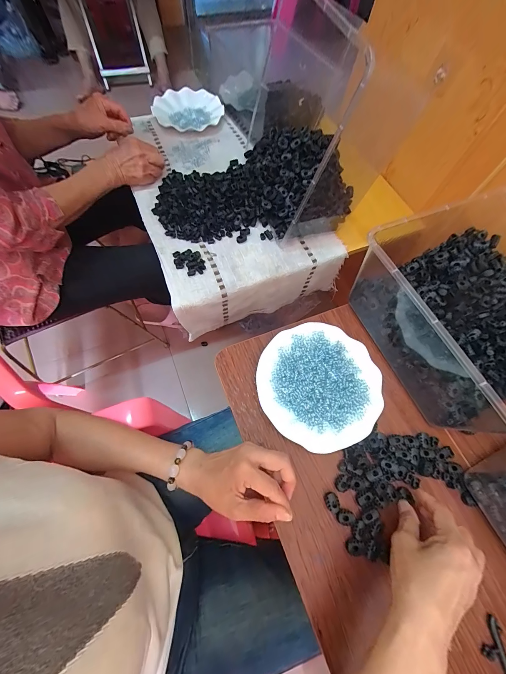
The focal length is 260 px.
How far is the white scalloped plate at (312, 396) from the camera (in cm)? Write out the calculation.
Edges: (319, 322), (319, 454)
Actual size ≈ 20.2 cm
Apparent size = 454 − 322 = 132 px
Distance = focal length × actual size ÷ apparent size = 260 × 20.2 ÷ 132 = 39.8 cm
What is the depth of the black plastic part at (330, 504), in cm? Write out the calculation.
Edges: (327, 492), (336, 514)
Actual size ≈ 3.2 cm
Apparent size = √((336 − 327)² + (514 − 492)²) = 24 px
Distance = focal length × actual size ÷ apparent size = 260 × 3.2 ÷ 24 = 34.7 cm
